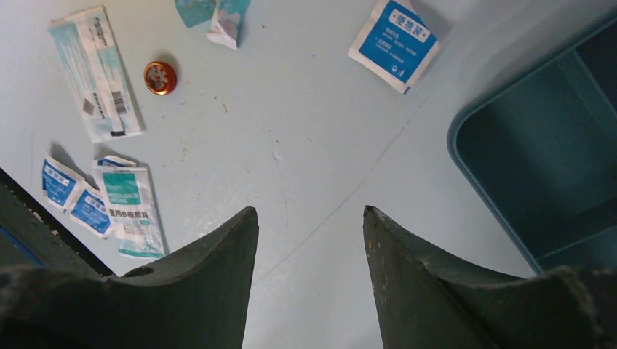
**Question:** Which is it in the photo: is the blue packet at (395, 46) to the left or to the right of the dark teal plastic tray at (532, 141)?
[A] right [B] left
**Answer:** B

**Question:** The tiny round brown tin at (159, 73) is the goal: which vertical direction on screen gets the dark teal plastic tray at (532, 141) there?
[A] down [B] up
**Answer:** B

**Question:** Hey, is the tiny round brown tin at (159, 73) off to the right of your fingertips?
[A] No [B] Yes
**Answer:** A

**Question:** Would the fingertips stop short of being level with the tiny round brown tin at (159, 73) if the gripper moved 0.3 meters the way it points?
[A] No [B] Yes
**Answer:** A

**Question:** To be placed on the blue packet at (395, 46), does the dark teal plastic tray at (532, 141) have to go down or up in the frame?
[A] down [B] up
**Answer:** B

